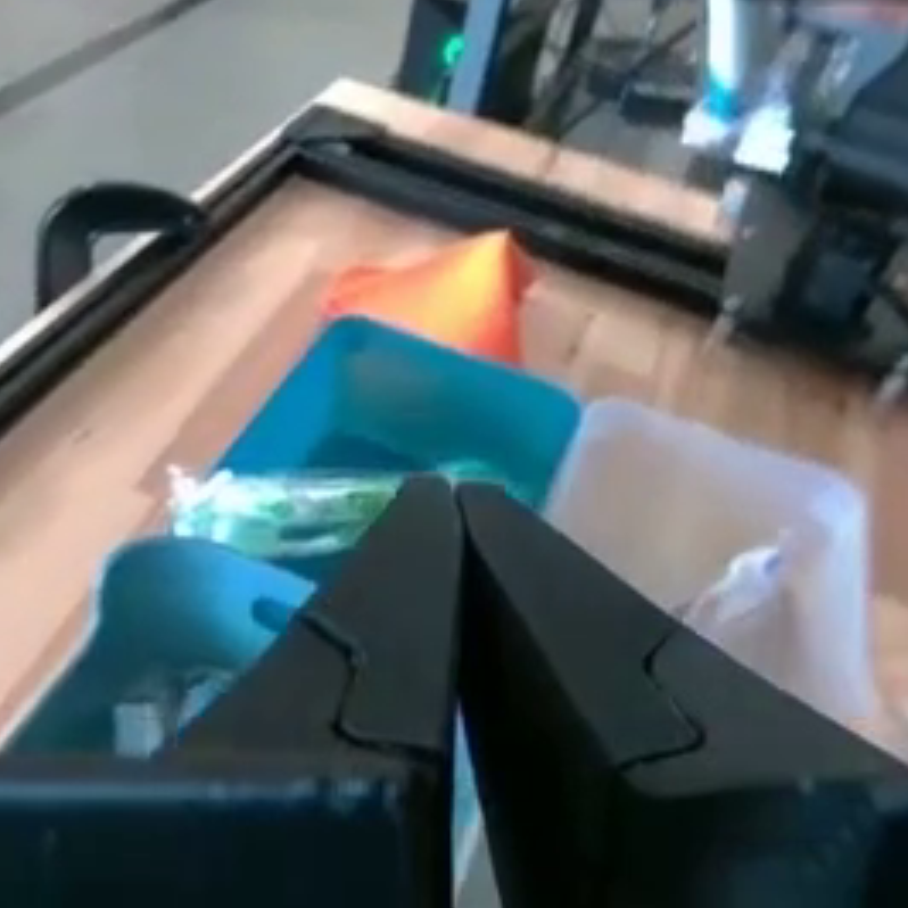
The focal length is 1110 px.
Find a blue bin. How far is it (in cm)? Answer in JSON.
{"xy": [390, 404], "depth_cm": 55.2}
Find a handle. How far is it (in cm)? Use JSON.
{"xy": [110, 209], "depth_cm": 64.0}
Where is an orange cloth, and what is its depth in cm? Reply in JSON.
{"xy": [452, 295], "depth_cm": 58.2}
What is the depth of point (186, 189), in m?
2.473
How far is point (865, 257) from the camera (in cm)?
67.1
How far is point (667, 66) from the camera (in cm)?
284.7
